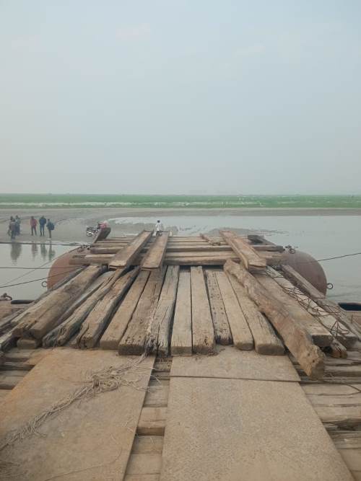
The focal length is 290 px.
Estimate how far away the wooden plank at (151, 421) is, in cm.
188.4
